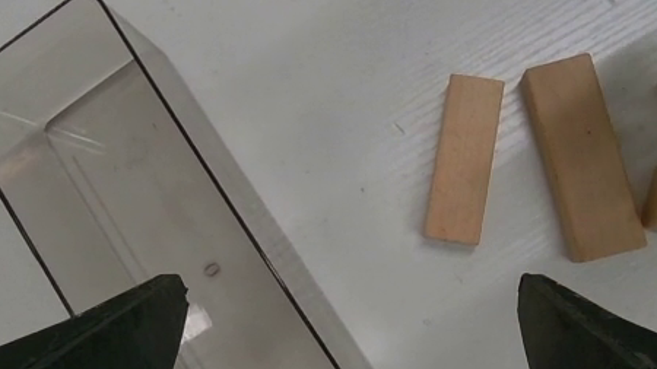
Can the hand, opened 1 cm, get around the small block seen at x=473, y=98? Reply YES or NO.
NO.
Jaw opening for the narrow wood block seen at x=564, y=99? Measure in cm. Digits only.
3
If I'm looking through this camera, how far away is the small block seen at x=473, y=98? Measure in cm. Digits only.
25
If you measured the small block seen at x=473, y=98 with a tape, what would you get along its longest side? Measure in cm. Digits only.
7
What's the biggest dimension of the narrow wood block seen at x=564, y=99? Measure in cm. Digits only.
9
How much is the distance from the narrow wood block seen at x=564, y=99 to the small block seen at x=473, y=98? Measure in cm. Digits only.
4
